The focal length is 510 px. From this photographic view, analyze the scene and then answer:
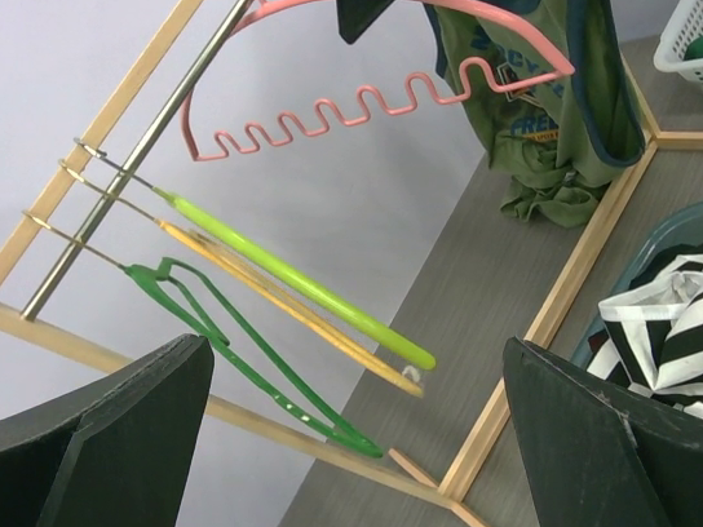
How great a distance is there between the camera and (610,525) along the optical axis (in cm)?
8.3

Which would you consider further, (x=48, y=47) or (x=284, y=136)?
(x=284, y=136)

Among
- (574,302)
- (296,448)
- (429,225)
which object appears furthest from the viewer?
(429,225)

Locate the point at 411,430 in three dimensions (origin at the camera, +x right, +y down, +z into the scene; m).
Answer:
(0.095, 0.263, 0.784)

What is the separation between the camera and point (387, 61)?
2.833ft

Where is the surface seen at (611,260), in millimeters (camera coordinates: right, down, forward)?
(361, -5, 688)

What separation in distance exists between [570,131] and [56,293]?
678 mm

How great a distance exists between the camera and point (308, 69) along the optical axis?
0.790m

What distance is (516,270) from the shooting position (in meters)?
0.801

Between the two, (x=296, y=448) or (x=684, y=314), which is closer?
(x=684, y=314)

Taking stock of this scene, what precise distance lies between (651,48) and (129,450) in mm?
1003

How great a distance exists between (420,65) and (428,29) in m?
0.064

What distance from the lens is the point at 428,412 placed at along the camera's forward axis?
77.7 cm

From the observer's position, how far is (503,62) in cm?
70.7

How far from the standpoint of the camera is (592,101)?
0.527m

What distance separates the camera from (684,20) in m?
0.688

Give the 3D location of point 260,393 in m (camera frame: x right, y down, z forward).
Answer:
(-0.150, 0.214, 0.834)

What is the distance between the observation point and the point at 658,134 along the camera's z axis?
2.325 feet

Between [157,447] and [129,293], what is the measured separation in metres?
0.662

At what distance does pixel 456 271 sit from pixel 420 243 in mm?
102

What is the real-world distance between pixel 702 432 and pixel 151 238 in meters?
0.729

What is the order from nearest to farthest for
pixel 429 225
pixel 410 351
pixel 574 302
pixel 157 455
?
pixel 157 455 → pixel 410 351 → pixel 574 302 → pixel 429 225

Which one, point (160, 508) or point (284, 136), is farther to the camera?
point (284, 136)
